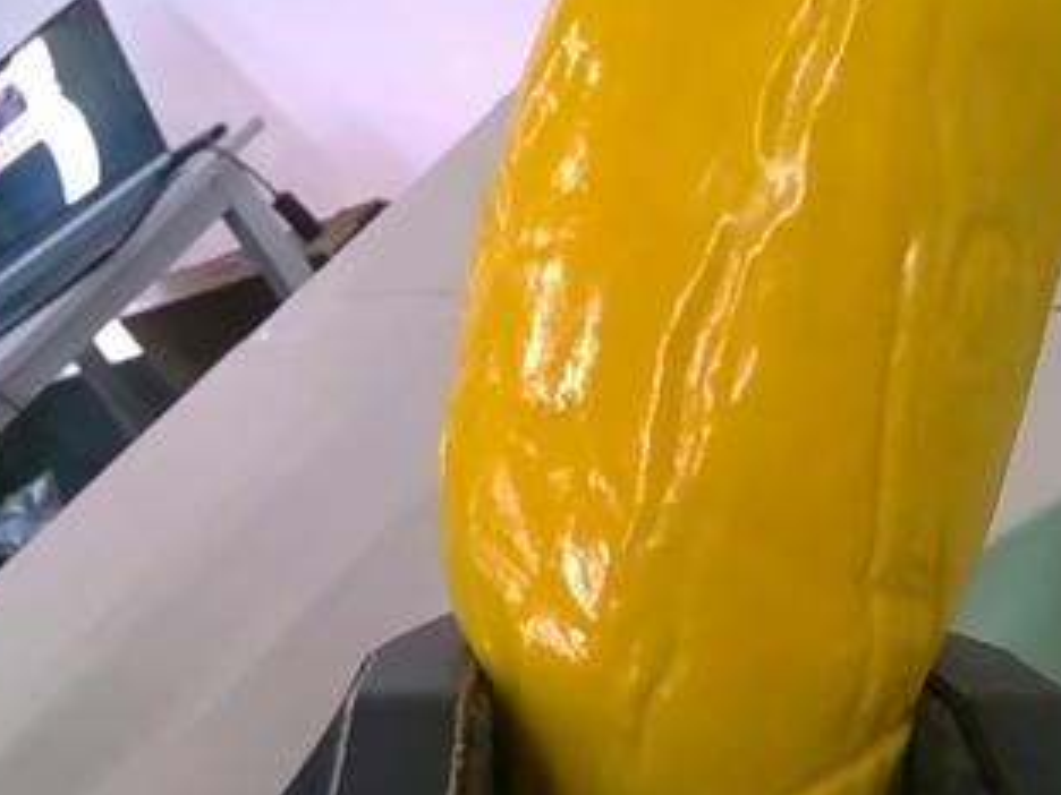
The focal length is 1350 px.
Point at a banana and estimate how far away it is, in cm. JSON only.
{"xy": [766, 623], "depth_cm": 6.8}
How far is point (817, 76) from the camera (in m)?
0.07
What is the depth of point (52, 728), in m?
0.48
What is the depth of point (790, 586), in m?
0.07
